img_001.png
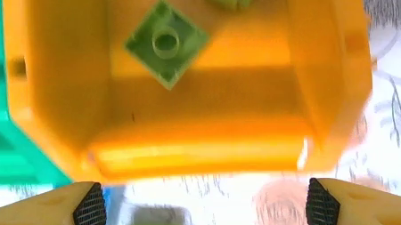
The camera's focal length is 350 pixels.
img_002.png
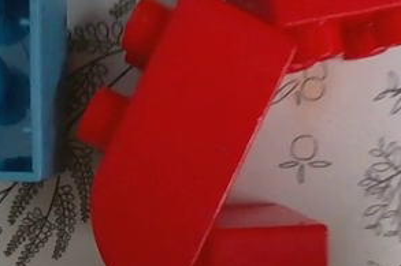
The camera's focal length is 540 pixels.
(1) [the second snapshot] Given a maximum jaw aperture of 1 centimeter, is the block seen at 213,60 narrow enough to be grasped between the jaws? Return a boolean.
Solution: false
